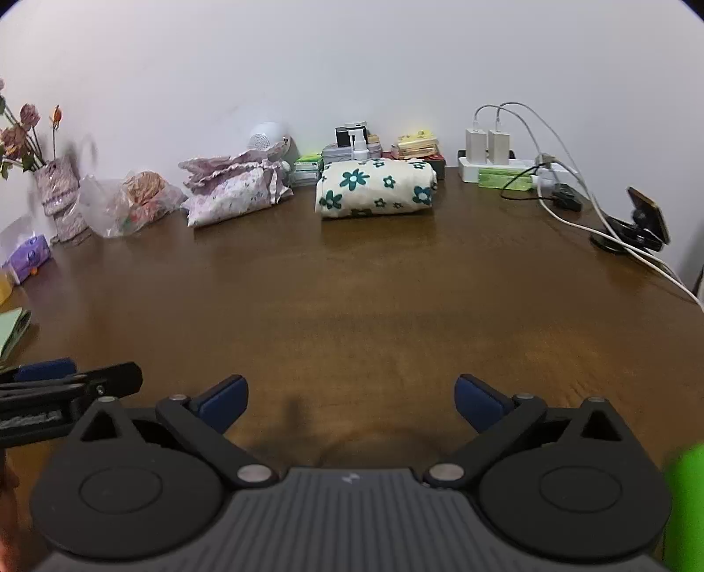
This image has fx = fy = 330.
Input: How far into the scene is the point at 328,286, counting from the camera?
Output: I'd say 11.8 inches.
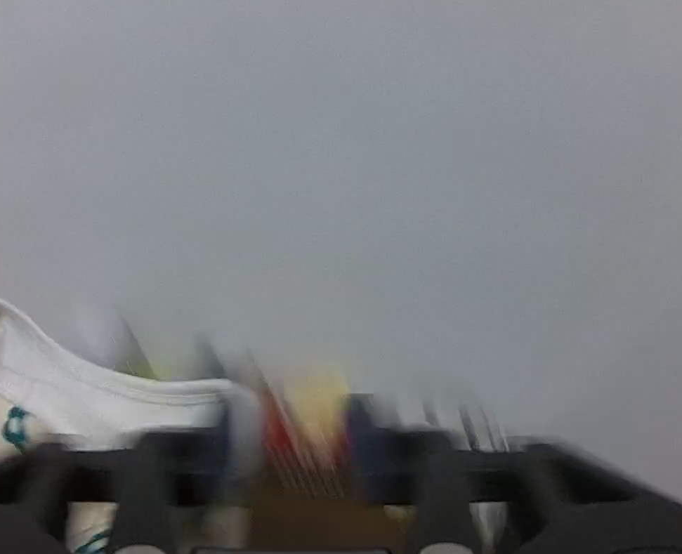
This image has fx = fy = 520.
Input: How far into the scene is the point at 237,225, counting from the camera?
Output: I'd say 22.1 inches.
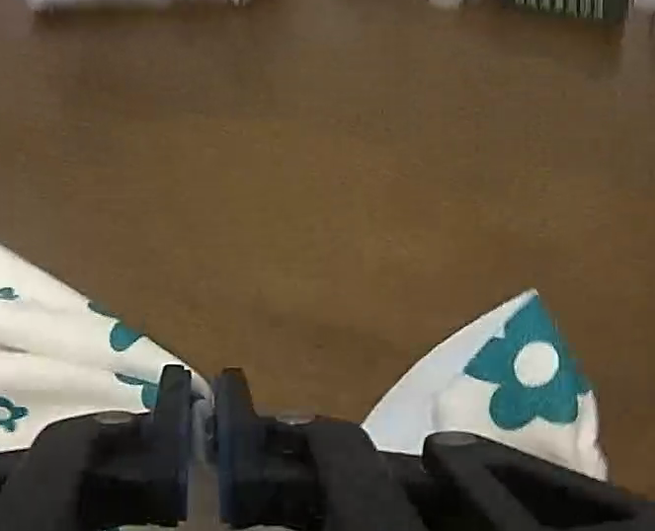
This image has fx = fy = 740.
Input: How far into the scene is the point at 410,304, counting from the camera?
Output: I'd say 10.6 inches.
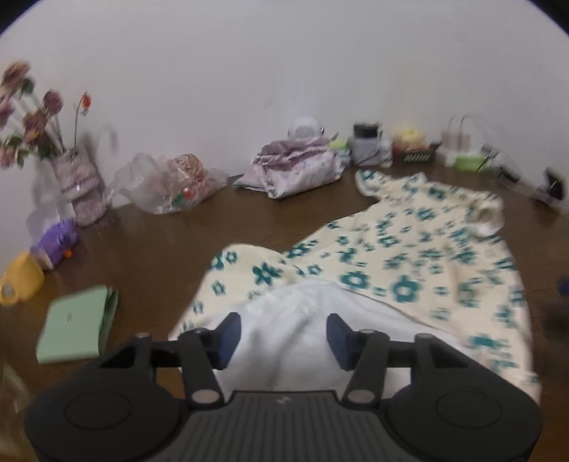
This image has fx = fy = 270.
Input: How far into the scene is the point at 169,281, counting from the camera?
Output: I'd say 13.5 inches.
